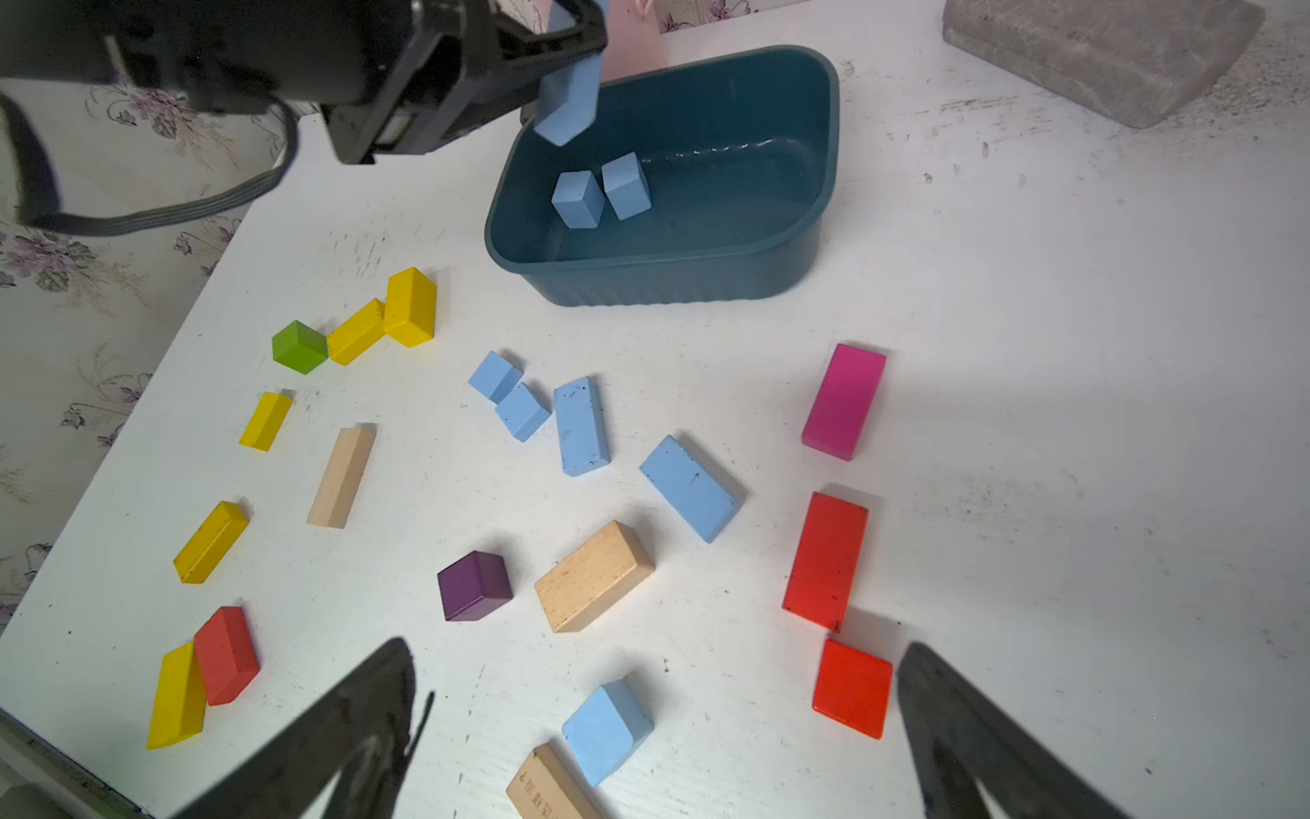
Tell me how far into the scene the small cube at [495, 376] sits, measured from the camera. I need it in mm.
354 millimeters
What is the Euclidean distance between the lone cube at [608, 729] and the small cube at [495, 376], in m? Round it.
0.24 meters
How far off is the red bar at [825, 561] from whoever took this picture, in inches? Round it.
9 inches
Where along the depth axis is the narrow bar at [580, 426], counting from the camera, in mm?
314 millimeters
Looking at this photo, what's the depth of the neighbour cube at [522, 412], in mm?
334 millimeters
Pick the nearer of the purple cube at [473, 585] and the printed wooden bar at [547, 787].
The printed wooden bar
